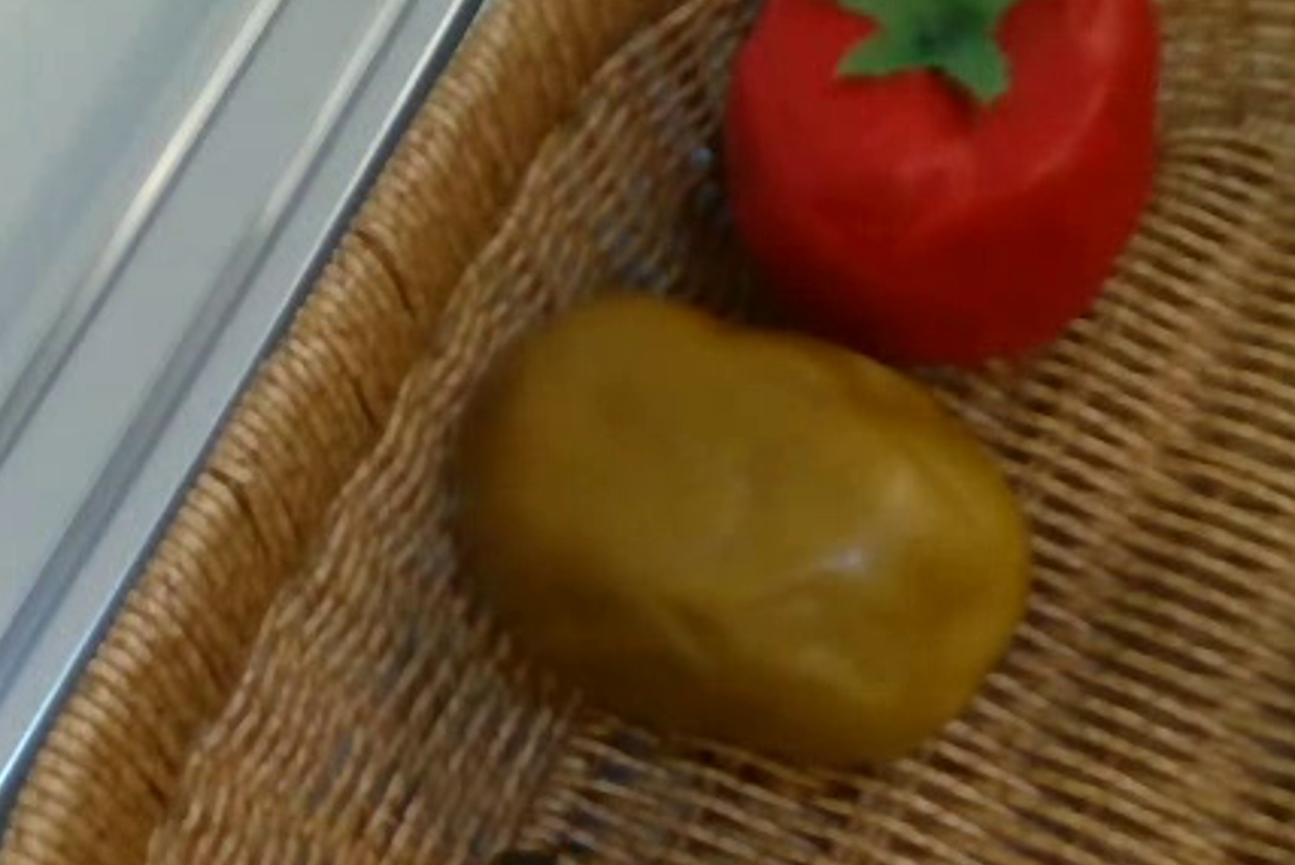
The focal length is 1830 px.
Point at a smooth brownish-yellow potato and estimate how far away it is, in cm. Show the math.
Position in the image: (723, 523)
Edges: (459, 460), (1019, 609)
Size in pixels = sqrt((1019 - 459)^2 + (609 - 460)^2) = 579 px
True size ≈ 8.8 cm
Distance from the camera = focal length * true size / size in pixels = 1830 * 8.8 / 579 = 27.8 cm
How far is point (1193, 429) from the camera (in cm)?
31.4
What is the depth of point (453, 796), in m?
0.298
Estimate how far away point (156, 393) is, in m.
0.399
